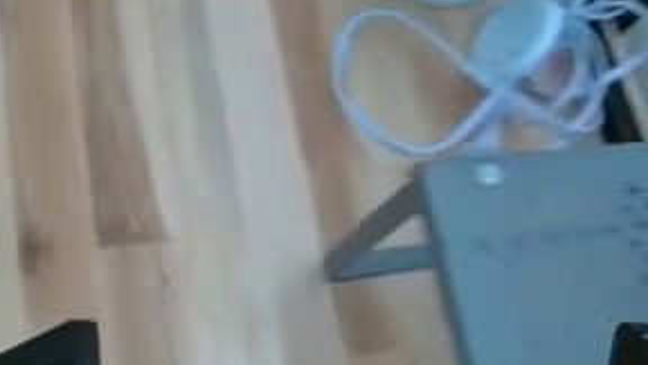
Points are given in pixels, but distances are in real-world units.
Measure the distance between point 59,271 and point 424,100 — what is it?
265mm

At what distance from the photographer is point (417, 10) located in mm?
542

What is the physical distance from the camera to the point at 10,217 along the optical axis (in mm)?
404

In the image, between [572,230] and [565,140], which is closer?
[572,230]

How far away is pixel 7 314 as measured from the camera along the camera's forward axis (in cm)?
38.3

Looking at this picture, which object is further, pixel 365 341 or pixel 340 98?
pixel 340 98

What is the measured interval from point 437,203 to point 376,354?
16.1 cm

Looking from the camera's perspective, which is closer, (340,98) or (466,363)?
(466,363)

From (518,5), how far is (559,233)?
24.6 cm

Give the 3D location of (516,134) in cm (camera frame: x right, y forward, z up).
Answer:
(13.1, 51.2, 3.3)

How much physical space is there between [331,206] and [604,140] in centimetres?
21.3

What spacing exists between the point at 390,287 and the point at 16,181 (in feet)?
0.75

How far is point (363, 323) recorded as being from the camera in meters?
0.44

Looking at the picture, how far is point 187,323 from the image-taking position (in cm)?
40.9

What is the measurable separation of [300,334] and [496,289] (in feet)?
0.53

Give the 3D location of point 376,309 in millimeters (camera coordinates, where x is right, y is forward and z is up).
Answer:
(32, 443, -77)

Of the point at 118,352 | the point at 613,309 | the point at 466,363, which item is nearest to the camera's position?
the point at 466,363

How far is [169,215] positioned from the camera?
430mm

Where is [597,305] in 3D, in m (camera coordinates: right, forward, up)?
(0.112, 0.305, -0.051)

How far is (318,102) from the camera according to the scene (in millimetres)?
488

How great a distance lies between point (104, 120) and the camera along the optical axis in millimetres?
442

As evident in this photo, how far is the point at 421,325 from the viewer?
17.60 inches

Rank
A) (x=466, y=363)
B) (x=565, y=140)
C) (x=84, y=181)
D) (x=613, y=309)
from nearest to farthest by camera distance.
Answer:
(x=466, y=363) → (x=613, y=309) → (x=84, y=181) → (x=565, y=140)
